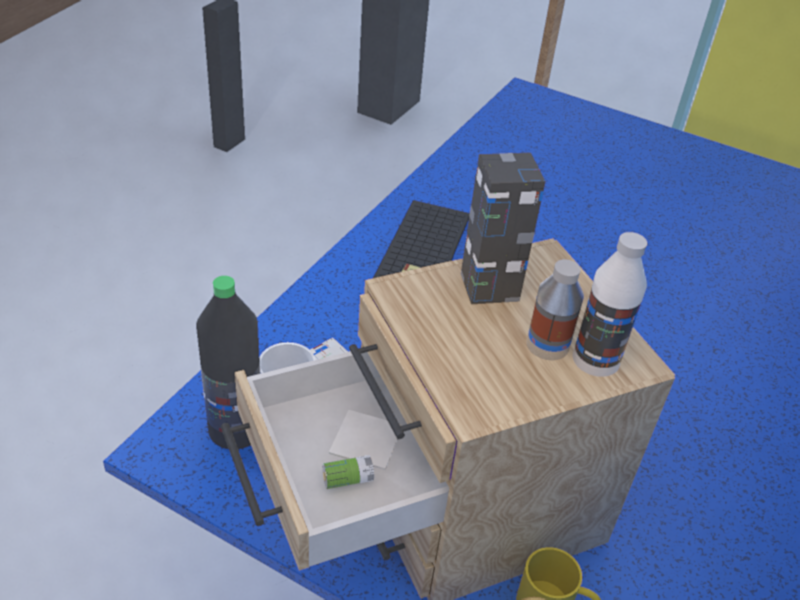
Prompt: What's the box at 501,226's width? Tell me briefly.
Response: Just about 0.085 meters.

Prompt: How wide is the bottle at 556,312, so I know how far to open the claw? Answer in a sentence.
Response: My estimate is 0.051 meters.

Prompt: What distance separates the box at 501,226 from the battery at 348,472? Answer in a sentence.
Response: I'd say 0.362 meters.

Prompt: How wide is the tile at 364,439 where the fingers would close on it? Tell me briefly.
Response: About 0.077 meters.

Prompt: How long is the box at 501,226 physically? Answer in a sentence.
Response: That's around 0.199 meters.

